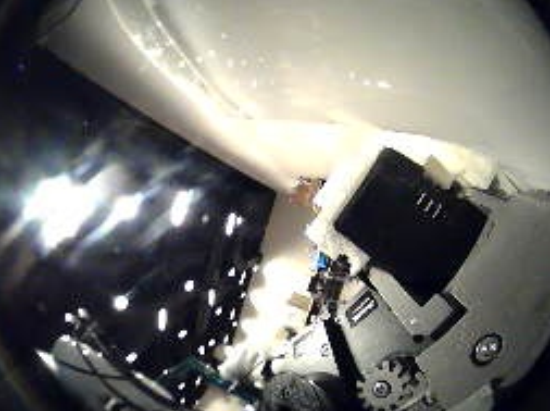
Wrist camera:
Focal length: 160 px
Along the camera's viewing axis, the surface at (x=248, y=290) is 6.3 m out.
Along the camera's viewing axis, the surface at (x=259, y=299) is 6.0 m out.
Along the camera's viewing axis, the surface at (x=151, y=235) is 2.7 m out.
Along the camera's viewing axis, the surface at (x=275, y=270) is 6.0 m out.
